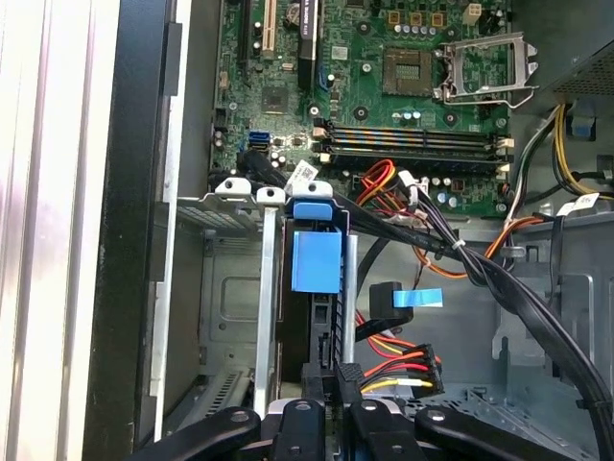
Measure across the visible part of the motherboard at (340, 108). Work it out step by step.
Actual size ≈ 24.2 cm
Edge pixels: (215, 108), (507, 108)
Size in pixels = 507 - 215 = 292 px
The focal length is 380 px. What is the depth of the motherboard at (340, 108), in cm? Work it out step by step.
Depth = focal length * actual size / size in pixels = 380 * 24.2 / 292 = 31.5 cm
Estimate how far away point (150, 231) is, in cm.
14.9
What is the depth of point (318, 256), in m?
0.17
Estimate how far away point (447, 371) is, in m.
0.32
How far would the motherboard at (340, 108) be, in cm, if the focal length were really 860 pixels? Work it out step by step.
Depth = focal length * actual size / size in pixels = 860 * 24.2 / 292 = 71.3 cm
